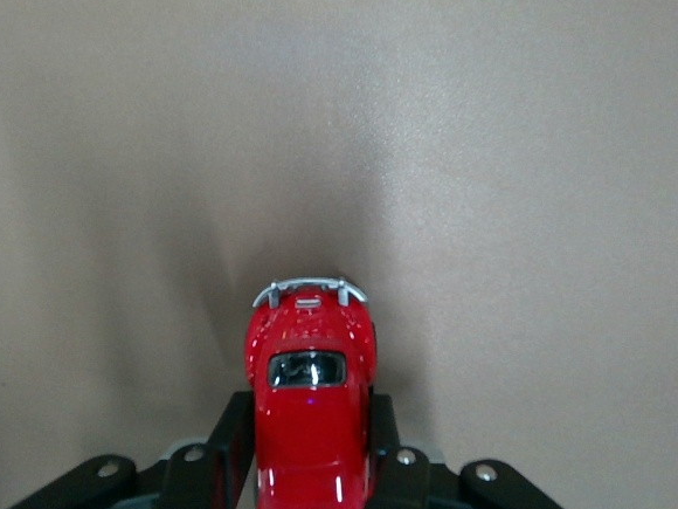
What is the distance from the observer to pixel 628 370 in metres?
0.18

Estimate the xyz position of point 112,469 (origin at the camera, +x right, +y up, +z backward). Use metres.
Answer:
(-0.055, -0.052, -0.109)

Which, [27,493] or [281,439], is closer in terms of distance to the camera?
[281,439]

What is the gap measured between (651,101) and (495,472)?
0.14 m

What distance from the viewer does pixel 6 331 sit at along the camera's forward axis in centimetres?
16.9

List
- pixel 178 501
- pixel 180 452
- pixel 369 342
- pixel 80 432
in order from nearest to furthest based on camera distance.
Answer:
pixel 178 501, pixel 180 452, pixel 369 342, pixel 80 432

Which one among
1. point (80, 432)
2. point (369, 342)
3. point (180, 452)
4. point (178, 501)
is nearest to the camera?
point (178, 501)

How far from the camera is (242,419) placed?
5.49 inches

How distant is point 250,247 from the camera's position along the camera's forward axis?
16.6 cm

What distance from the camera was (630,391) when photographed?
17.8 cm

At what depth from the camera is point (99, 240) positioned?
16.5cm

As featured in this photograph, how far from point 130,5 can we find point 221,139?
0.05m

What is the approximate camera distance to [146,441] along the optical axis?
0.579ft

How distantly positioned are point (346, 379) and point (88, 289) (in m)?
0.10

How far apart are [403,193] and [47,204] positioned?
5.06 inches

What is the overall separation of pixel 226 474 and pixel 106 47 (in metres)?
0.14

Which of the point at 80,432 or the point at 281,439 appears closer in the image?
the point at 281,439

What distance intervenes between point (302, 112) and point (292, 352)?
0.08 m

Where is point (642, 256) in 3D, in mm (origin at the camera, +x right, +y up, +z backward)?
(116, -1, -170)

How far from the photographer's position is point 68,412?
17.4cm

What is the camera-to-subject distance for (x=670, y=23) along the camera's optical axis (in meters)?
0.16

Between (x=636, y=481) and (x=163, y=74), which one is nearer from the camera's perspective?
(x=163, y=74)

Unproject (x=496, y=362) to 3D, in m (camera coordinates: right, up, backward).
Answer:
(0.061, -0.042, -0.175)
